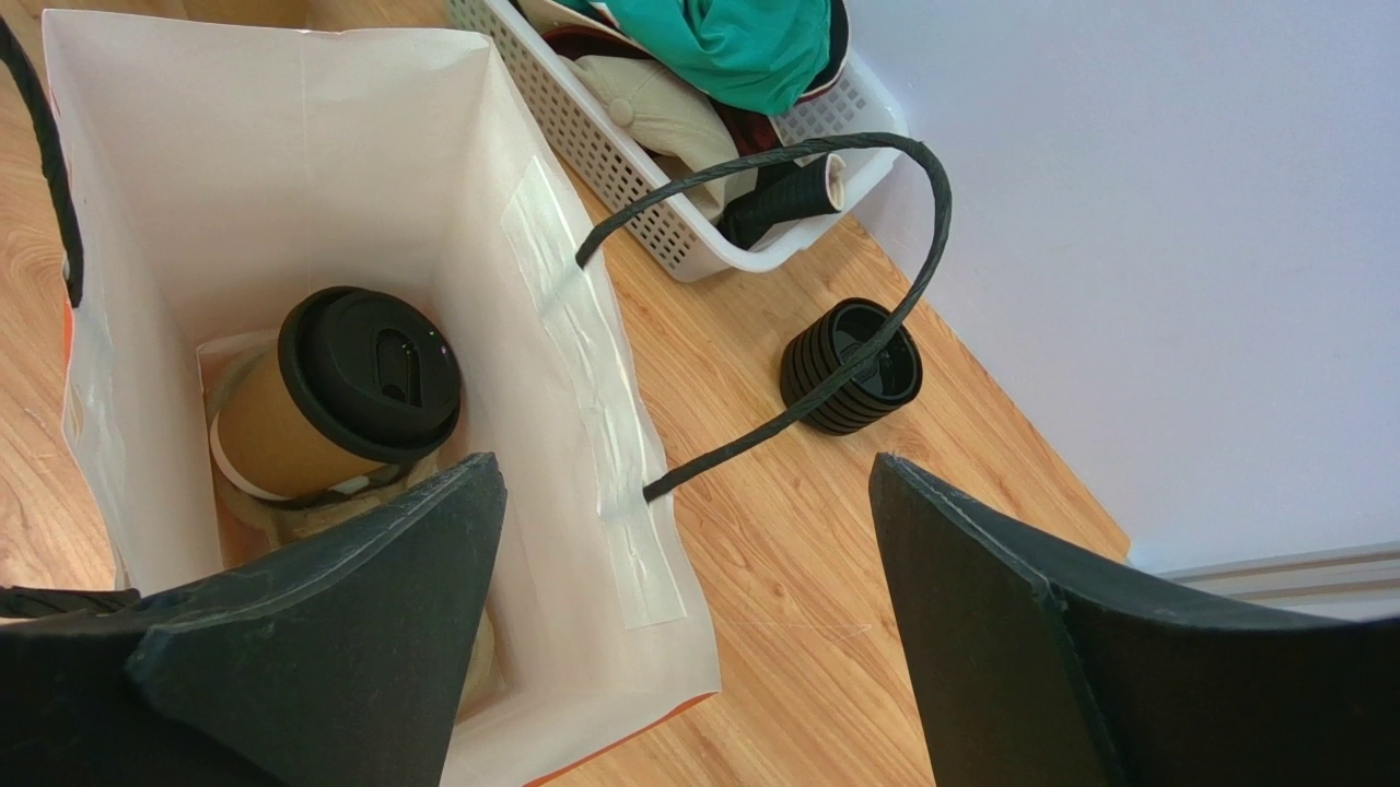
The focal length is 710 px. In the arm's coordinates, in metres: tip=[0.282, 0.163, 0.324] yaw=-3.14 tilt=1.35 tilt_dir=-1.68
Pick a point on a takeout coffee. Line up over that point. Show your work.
Takeout coffee: pixel (346, 402)
Going straight down, the gripper lands at: (444, 630)
Gap right in the picture: about -0.073 m
Gap up in the picture: about 0.075 m
Picture right, in the arm's axes = (cos(yaw), sin(yaw)) = (cos(-3.14), sin(-3.14)) = (-1.000, -0.002)
Picture up, in the arm's axes = (-sin(yaw), cos(yaw)) = (0.002, -1.000)
Move = gap right * picture right + gap up * picture up = -0.073 * (-1.000, -0.002) + 0.075 * (0.002, -1.000) = (0.073, -0.075) m
New position = tip + move = (0.282, 0.163) + (0.073, -0.075) = (0.355, 0.088) m
Length of the move = sqrt(0.073^2 + (-0.075)^2) = 0.105 m
Lined up to begin with (within 0.02 m)? 0.105 >= 0.02, so no
